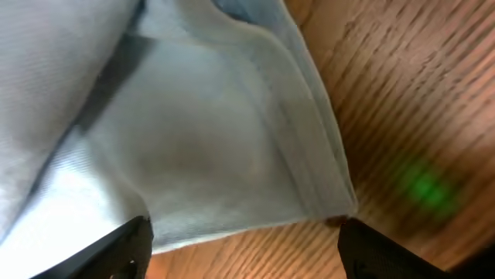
how far left right up down to get on the hem near (315, 177)
Answer:
2.5 centimeters to the right; 2.3 centimeters up
